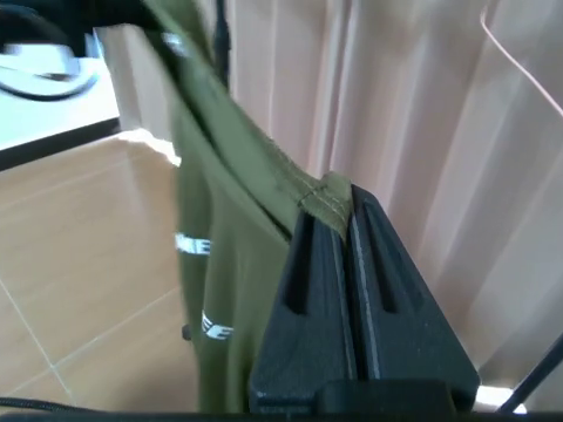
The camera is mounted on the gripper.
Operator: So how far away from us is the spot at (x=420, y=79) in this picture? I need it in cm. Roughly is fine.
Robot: around 73 centimeters
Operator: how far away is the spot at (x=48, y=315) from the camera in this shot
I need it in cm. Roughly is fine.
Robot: around 116 centimeters
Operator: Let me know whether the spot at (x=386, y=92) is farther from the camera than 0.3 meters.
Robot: yes
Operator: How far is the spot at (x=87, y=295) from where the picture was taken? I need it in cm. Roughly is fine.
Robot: around 120 centimeters
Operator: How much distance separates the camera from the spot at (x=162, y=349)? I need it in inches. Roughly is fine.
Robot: around 42 inches
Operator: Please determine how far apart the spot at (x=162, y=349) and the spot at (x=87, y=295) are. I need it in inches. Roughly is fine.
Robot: around 13 inches
